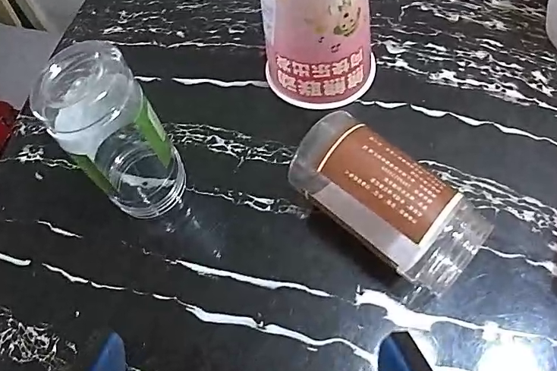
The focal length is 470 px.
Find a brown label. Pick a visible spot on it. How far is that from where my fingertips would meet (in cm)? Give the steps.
Where the fingertips would meet: at (253, 340), depth ≈ 12.9 cm
Brown label: at (364, 165), depth ≈ 26.0 cm
Ahead = object depth − fingertip depth = 26.0 − 12.9 = 13.1 cm
Right of the fingertips ≈ 6.4 cm
Down from the fingertips ≈ -6.3 cm
Straight-line distance = √(ahead² + right² + down²) = √(13.1² + 6.4² + (-6.3)²) = 15.9 cm
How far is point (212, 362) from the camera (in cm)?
29.0
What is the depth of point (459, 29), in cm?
36.7
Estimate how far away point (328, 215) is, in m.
0.289
